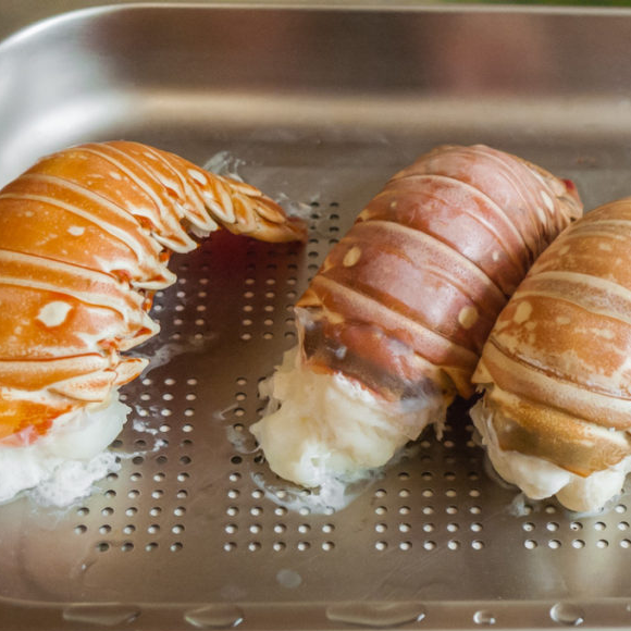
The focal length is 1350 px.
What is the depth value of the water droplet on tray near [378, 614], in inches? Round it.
Approximately 15 in.

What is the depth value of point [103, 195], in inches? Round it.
Approximately 17 in.

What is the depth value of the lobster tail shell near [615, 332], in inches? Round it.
Approximately 15 in.

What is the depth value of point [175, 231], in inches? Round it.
Approximately 18 in.

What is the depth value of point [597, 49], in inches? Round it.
Approximately 21 in.

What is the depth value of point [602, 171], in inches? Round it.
Approximately 21 in.

